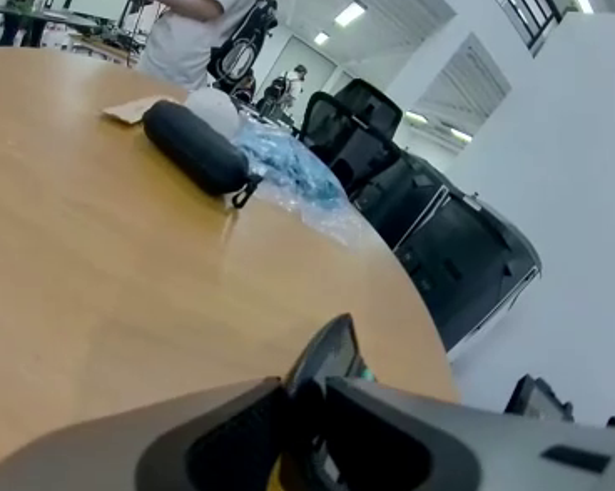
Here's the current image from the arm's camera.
In this image, the depth of the surface at [87, 119] is roughly 22.7cm.
The Euclidean distance from the surface at [186, 129] to the surface at [400, 30] measures 405.8cm.
Ranking the surface at [408, 69] and the surface at [400, 30] by depth, the farther comes out as the surface at [400, 30].
In the real scene, the surface at [498, 50] and the surface at [87, 119] are separated by 300.7cm, point to point.
The z-distance from the camera to the surface at [276, 136] is 41.9cm.
